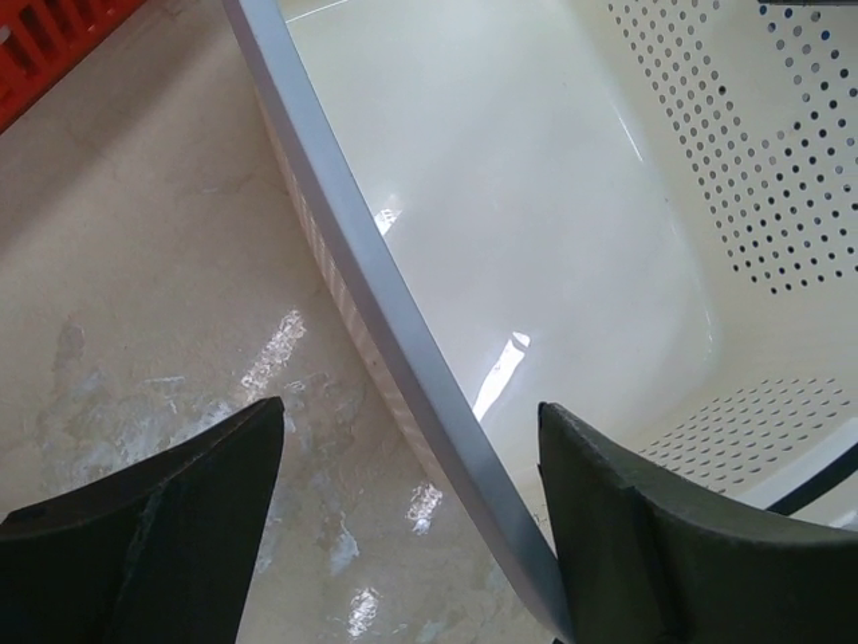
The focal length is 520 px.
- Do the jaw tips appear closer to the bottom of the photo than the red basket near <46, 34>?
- Yes.
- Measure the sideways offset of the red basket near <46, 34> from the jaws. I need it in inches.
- 7.5 in to the left.
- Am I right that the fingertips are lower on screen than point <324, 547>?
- No.
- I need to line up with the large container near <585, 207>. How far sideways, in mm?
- Best guess: 114 mm to the right.
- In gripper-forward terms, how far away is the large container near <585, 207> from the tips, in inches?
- Around 9.0 in to go.
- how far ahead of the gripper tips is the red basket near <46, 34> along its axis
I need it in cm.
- 20.9 cm or so.
